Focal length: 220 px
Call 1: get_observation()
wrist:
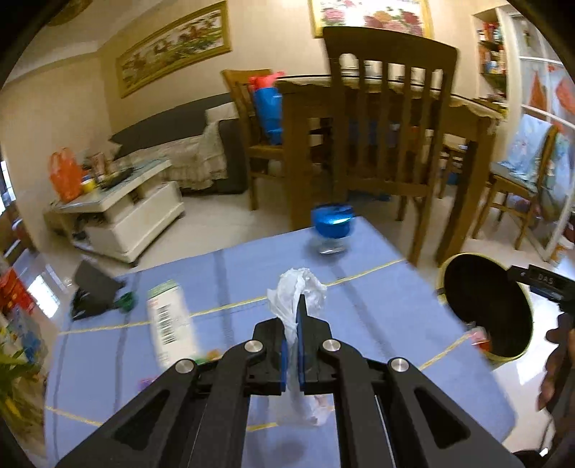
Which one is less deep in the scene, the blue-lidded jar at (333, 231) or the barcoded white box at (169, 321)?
barcoded white box

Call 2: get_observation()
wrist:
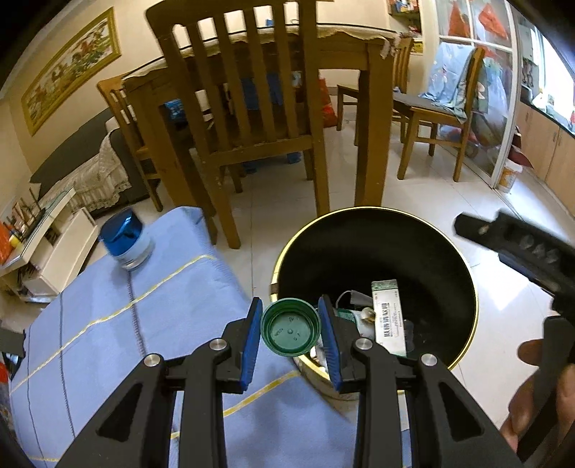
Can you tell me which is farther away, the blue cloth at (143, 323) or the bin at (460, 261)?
bin

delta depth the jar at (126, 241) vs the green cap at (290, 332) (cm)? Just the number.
9.3

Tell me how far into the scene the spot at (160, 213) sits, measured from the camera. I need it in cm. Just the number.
115.0

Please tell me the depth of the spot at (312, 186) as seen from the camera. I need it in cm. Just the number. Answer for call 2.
111.4

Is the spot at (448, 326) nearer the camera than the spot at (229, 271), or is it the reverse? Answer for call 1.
spot at (448, 326)

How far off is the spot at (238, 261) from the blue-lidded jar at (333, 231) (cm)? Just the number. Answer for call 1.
15.0

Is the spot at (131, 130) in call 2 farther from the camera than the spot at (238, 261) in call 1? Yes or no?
yes

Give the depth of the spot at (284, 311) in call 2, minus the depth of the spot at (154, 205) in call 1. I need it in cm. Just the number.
-105.8

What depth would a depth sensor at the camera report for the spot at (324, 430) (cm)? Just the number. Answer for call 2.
10.9

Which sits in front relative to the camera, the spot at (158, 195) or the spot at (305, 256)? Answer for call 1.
spot at (305, 256)

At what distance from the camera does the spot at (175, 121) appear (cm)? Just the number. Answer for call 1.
188.8

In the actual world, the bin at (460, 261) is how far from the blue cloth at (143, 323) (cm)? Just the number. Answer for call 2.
36.8

